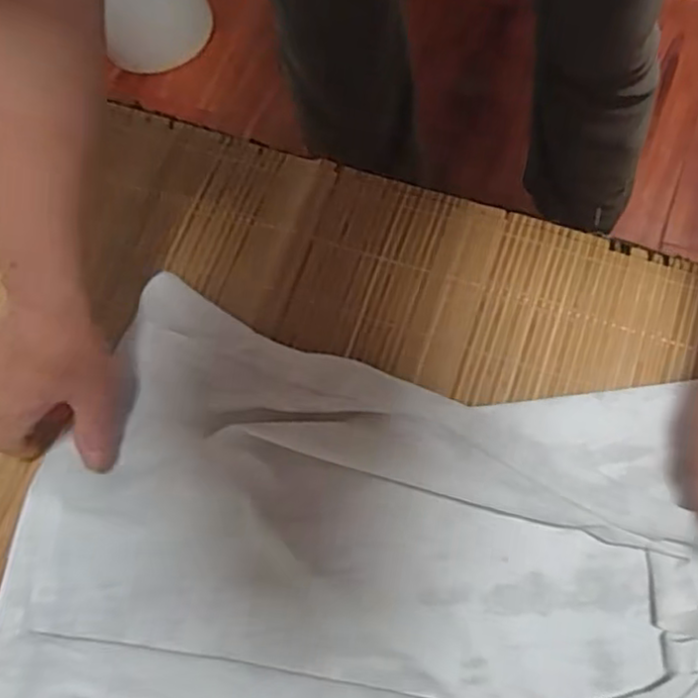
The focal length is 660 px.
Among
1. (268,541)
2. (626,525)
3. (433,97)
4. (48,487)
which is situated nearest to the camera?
(626,525)

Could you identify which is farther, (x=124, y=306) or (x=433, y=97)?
(x=433, y=97)

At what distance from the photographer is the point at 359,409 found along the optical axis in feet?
1.61

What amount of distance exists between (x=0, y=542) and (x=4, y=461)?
0.189ft

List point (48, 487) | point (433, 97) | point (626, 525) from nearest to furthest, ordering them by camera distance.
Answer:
1. point (626, 525)
2. point (48, 487)
3. point (433, 97)

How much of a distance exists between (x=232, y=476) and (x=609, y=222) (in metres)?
0.57

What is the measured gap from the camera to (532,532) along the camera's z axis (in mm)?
443

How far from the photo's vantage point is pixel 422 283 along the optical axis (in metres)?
0.53

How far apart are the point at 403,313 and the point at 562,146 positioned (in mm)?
330

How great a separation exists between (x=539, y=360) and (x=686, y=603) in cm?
19.8

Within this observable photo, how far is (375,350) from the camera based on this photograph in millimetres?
512

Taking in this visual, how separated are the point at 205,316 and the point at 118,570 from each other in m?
0.19

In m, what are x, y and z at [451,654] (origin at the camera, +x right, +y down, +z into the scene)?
(0.070, 0.200, 0.420)

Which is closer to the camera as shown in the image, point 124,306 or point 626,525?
point 626,525

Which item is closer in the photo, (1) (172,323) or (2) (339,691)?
(2) (339,691)

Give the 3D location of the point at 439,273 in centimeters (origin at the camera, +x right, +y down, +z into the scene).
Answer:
(7.6, -6.1, 52.6)

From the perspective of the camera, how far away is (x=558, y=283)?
0.50 m

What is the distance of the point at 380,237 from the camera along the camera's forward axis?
1.787 feet

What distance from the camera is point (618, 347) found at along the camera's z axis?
47.4 cm

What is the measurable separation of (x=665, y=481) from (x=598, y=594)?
0.296 feet

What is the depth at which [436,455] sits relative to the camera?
1.529 ft

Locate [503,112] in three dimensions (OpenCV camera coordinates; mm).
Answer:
(253, -379, 1036)

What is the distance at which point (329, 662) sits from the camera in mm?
436
